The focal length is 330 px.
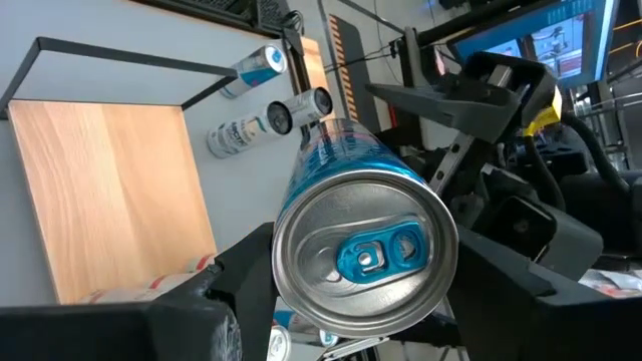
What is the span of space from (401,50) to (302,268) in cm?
122.5

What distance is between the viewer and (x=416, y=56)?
113.7 cm

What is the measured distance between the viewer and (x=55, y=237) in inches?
13.20

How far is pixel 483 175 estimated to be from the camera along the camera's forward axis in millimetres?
209

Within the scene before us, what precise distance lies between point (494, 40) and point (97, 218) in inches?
43.95

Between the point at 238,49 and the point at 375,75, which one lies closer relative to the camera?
the point at 238,49

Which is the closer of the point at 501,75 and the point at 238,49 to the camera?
the point at 501,75

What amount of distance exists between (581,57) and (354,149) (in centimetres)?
139.2

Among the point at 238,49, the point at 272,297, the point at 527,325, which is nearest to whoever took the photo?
the point at 527,325

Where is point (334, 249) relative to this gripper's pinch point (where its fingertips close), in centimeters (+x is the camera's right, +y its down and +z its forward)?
(-0.7, -0.1, -2.2)

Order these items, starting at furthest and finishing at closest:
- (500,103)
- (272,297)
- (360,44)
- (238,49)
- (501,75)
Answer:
(360,44)
(238,49)
(501,75)
(500,103)
(272,297)

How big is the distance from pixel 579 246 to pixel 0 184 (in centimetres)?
51.2

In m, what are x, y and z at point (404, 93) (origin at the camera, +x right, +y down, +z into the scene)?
(0.045, -0.050, 0.181)

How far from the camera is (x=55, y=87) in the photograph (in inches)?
13.25

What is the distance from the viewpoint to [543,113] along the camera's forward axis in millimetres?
190

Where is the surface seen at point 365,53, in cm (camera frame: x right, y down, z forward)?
(39.8, -123.2, 307.4)

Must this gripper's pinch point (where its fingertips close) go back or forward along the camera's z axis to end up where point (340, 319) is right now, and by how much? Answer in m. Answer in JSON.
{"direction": "back", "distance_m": 0.021}

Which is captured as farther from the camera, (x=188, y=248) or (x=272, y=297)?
(x=188, y=248)

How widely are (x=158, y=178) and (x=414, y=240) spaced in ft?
1.419

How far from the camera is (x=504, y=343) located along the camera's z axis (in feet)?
0.213

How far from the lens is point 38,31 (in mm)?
396

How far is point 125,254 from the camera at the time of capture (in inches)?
15.22

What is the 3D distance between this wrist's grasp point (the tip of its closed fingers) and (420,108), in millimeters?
102

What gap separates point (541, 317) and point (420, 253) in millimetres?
33

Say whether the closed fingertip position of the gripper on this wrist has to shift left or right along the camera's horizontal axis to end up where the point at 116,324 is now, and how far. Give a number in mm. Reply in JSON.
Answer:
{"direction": "left", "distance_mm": 32}

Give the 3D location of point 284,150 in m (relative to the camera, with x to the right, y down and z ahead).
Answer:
(-0.086, -0.071, 0.713)

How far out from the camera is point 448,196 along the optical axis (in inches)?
8.49
